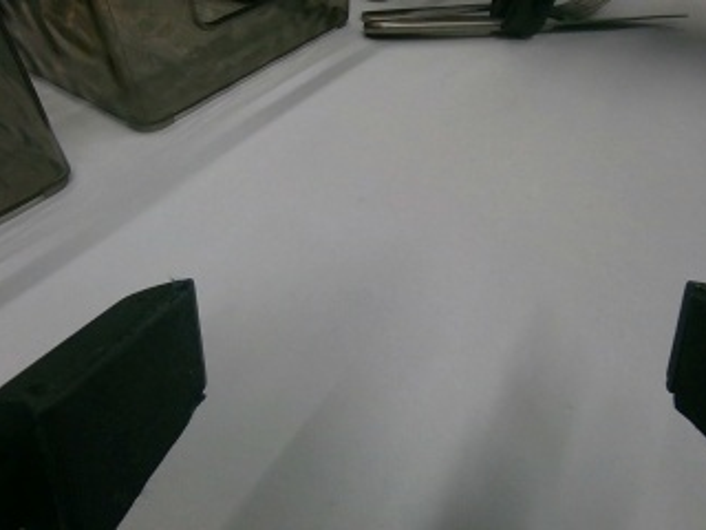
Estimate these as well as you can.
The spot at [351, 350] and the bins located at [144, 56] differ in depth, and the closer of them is the spot at [351, 350].
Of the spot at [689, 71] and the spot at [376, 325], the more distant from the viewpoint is the spot at [689, 71].
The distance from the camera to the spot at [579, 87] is 26 cm.
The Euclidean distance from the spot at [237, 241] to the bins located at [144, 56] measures 8 cm.
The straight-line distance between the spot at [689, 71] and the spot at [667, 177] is 12 cm.
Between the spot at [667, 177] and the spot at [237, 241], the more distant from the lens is the spot at [667, 177].
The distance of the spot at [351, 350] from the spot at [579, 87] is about 21 cm.
